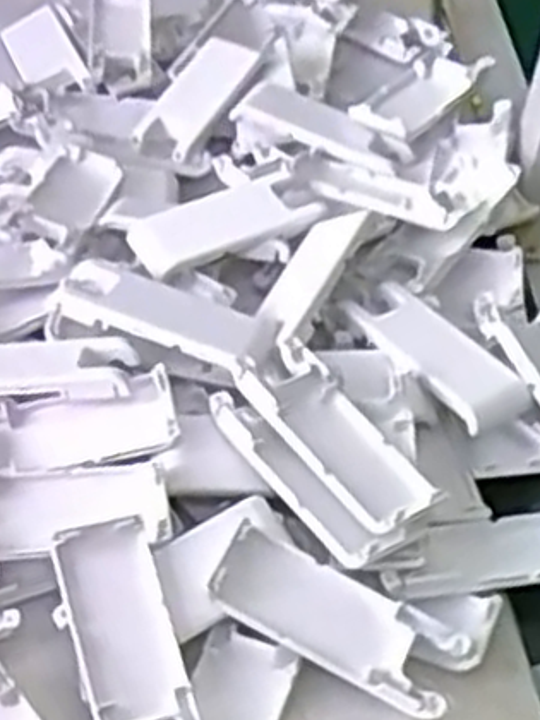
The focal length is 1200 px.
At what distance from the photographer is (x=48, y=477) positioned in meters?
0.504

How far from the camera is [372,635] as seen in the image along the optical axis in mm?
485

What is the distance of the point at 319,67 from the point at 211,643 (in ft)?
1.471

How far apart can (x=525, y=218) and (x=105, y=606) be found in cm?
34.8

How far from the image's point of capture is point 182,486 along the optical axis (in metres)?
0.515

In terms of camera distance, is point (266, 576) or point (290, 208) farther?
point (290, 208)

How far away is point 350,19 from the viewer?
0.840 meters

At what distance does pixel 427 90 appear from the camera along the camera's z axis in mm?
740

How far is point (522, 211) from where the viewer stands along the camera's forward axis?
2.242ft

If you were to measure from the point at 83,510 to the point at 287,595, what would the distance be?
9.1 centimetres

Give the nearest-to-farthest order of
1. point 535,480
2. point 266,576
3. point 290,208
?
point 266,576 < point 535,480 < point 290,208

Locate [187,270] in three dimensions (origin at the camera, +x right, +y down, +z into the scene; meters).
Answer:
(-0.042, -0.044, 0.605)

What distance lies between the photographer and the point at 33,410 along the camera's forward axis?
529mm

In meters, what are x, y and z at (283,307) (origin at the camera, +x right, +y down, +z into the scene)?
(0.006, -0.025, 0.598)

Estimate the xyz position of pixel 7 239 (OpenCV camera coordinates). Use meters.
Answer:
(-0.133, -0.061, 0.606)

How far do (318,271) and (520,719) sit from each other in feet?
0.797

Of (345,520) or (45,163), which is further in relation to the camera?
(45,163)

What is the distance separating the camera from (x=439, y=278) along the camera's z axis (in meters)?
0.639

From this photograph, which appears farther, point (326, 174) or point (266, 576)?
point (326, 174)

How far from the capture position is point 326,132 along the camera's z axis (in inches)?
27.94

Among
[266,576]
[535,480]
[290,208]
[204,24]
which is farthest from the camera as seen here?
[204,24]

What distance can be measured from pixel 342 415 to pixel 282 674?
0.401ft

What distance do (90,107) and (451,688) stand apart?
424mm
